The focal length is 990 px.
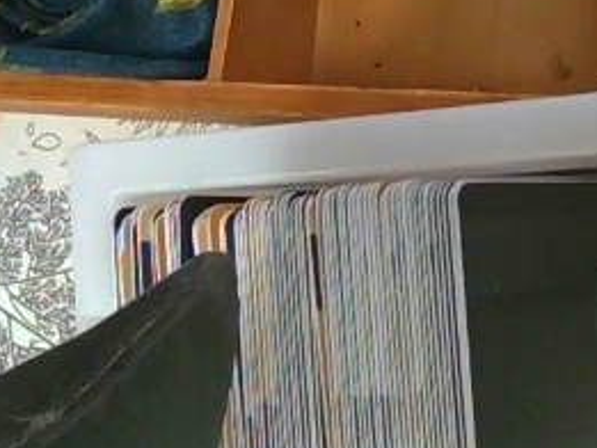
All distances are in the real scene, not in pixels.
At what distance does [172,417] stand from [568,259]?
0.073 meters

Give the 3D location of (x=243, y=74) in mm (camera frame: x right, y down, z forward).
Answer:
(-11, -33, 216)

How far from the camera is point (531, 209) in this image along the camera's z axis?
6.21 inches

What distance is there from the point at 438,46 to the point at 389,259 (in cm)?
9.1

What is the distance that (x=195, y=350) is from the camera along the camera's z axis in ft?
0.417

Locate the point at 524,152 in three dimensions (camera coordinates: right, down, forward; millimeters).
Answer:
(37, -12, 157)

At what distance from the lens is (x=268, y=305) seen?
0.565 ft

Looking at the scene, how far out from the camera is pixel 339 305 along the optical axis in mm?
168

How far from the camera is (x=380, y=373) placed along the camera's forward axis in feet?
0.544

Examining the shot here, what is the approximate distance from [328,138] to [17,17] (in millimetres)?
98

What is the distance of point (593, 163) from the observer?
15.6cm

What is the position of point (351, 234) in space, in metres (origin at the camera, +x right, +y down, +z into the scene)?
(0.009, 0.002, 0.167)

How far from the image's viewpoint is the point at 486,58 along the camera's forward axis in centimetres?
23.4

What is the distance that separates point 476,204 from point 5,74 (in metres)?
0.120

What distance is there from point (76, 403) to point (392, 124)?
88 mm

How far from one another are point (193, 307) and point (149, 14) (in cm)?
11.2

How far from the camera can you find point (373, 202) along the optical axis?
0.543 feet

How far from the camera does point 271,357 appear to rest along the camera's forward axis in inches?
6.78
